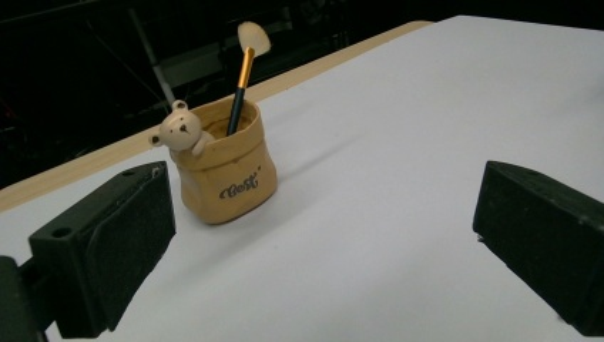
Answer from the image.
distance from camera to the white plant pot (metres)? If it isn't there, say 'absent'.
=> absent
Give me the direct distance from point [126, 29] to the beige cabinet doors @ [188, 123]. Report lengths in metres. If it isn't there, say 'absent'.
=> absent
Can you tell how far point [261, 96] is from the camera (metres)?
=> Maybe 0.454 meters.
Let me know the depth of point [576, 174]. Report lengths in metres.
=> Roughly 0.242 meters from the viewpoint.
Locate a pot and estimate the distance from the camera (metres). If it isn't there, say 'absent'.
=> [222, 171], 0.228 meters
